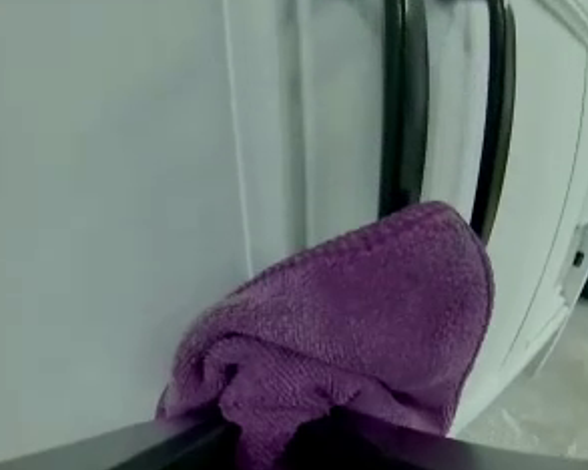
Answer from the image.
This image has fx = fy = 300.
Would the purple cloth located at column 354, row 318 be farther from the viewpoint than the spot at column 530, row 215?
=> no
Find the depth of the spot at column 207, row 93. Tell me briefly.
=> 60 mm from the camera.
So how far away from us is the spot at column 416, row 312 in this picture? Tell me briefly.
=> Roughly 94 mm from the viewpoint.
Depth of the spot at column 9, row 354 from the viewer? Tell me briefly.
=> Roughly 54 mm from the viewpoint.
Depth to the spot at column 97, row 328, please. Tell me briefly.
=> Estimated at 64 mm.
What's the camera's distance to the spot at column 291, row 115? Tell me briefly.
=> Approximately 70 mm.
